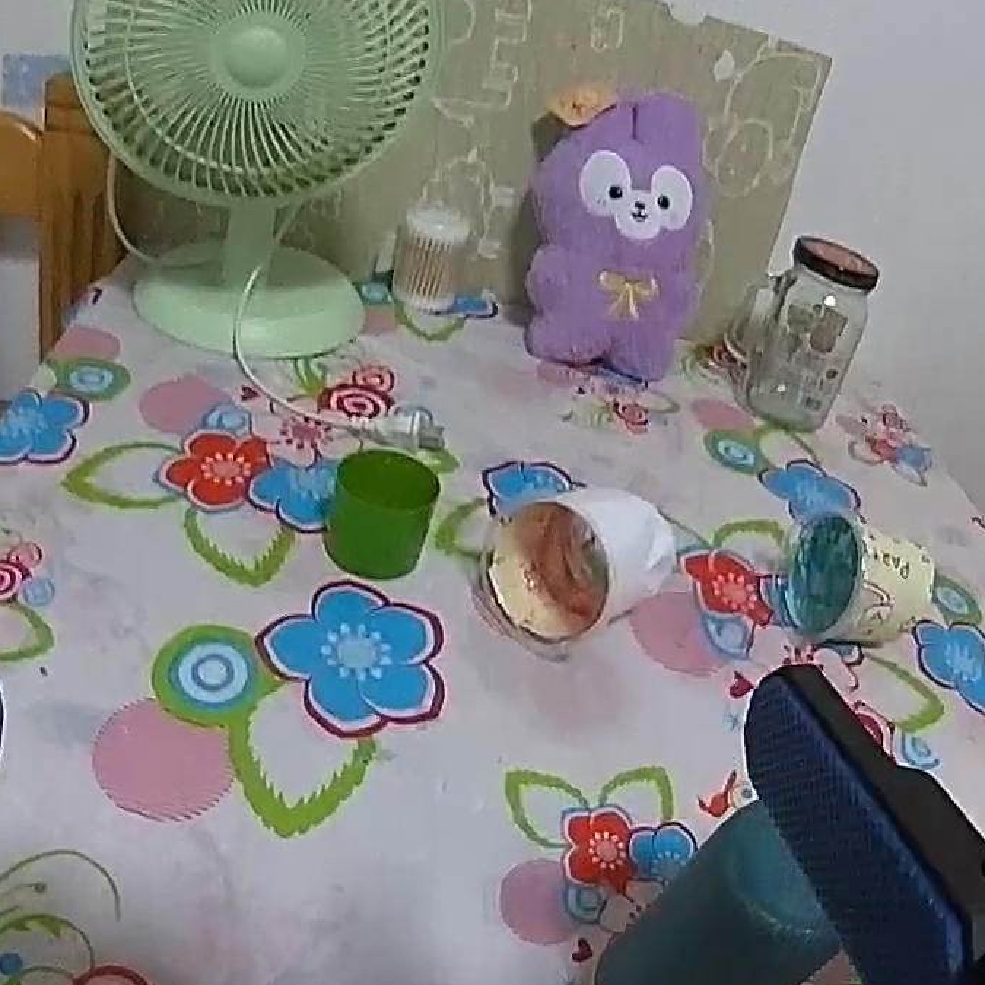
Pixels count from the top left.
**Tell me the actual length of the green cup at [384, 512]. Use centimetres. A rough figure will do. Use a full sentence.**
Judging from the image, the green cup at [384, 512] is about 7 cm long.

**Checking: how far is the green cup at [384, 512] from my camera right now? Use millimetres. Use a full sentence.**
Along the camera's viewing axis, the green cup at [384, 512] is 425 mm out.

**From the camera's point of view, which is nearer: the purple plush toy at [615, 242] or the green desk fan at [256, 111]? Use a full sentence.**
In this photo, of the purple plush toy at [615, 242] and the green desk fan at [256, 111], the one closer to the camera is the green desk fan.

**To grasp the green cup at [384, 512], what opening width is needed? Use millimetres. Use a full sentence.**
The width across the green cup at [384, 512] works out to 49 mm.

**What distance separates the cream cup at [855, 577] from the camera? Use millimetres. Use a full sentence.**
From the lens, the cream cup at [855, 577] is about 418 mm away.

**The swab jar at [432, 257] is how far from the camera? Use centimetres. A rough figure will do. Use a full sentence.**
The z-distance from the camera to the swab jar at [432, 257] is 71 cm.

